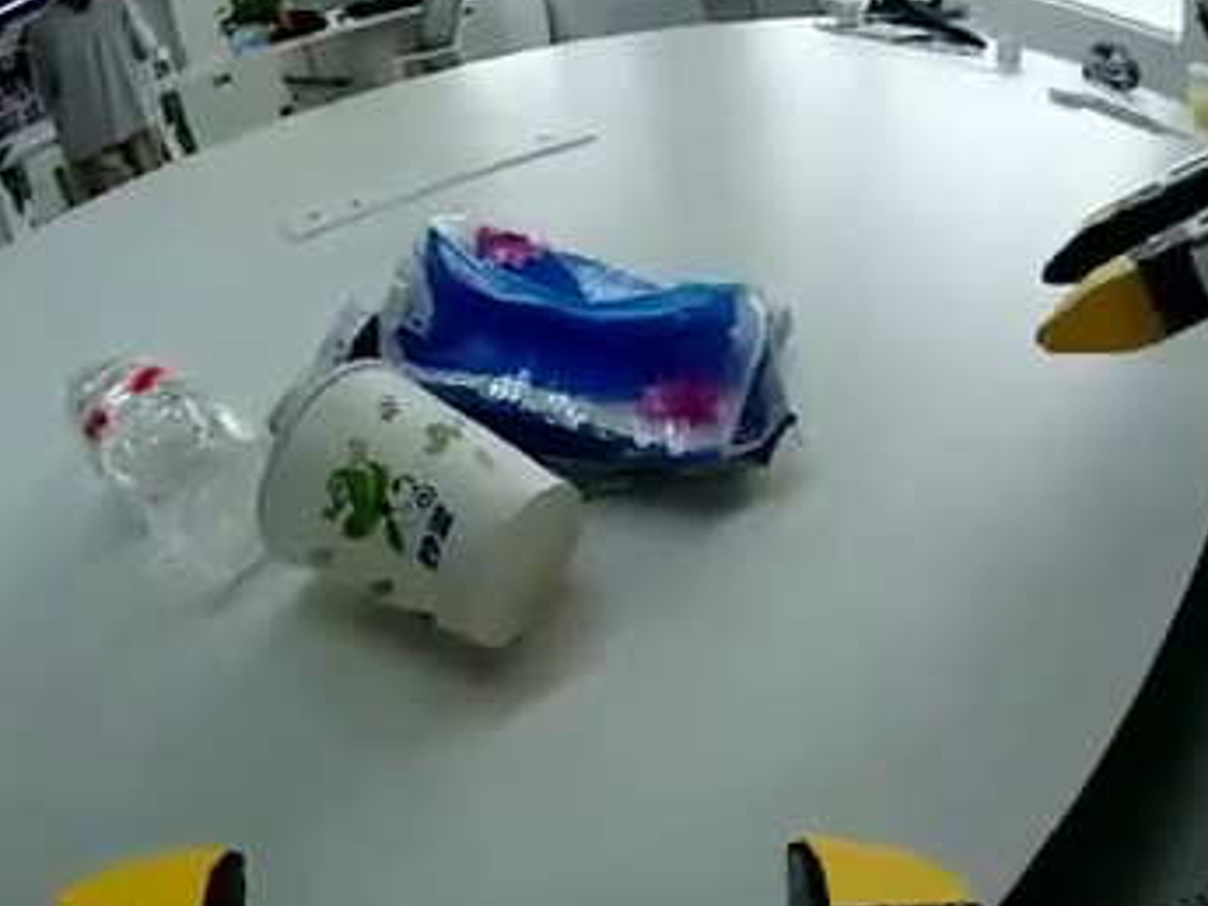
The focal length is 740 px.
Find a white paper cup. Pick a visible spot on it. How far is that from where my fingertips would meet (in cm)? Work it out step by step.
Where the fingertips would meet: pixel (501, 810), depth ≈ 12.4 cm
White paper cup: pixel (397, 498), depth ≈ 20.3 cm
Ahead = object depth - fingertip depth = 20.3 - 12.4 = 7.9 cm
Right of the fingertips ≈ -3.0 cm
Down from the fingertips ≈ -5.8 cm
Distance = √(ahead² + right² + down²) = √(7.9² + (-3.0)² + (-5.8)²) = 10.2 cm
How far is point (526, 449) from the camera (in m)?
0.260
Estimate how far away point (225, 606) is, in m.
0.255
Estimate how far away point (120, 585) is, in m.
0.271
